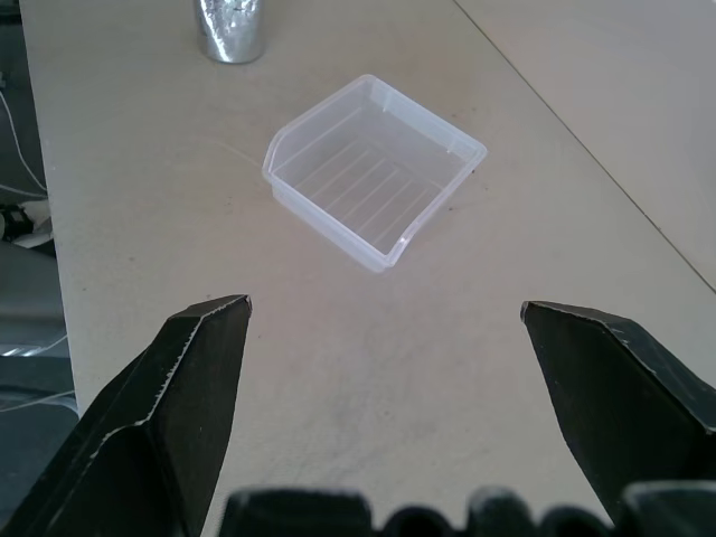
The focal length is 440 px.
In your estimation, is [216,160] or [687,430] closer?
[687,430]

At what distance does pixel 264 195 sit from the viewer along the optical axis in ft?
0.975

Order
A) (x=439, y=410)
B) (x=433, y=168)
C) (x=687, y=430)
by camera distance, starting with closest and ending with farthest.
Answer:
(x=687, y=430)
(x=439, y=410)
(x=433, y=168)

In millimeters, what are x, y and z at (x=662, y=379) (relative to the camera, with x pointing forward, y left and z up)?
(64, -46, -16)

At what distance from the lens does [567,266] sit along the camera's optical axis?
12.31 inches

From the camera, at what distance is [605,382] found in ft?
0.245

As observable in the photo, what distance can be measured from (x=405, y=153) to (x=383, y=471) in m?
0.216

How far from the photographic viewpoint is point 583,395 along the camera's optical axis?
8.1 cm

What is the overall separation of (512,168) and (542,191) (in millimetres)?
30

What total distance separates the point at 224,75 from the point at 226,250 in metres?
0.165

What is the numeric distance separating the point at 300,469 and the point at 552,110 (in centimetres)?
39.2

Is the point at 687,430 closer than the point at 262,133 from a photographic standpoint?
Yes

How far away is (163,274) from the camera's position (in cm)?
25.3

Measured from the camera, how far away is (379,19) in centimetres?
43.0

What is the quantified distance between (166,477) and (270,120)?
30.8 cm

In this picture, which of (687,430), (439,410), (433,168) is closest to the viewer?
(687,430)

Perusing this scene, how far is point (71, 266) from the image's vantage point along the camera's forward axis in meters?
0.244

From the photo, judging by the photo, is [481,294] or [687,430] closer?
[687,430]

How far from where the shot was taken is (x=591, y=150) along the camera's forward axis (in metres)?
0.388

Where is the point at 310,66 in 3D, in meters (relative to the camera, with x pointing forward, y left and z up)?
(0.374, 0.035, 0.172)

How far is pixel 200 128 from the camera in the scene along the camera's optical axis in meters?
0.315

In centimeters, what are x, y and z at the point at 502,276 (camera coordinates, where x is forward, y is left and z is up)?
(29.7, -10.2, -0.5)

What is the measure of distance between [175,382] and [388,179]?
0.275 meters
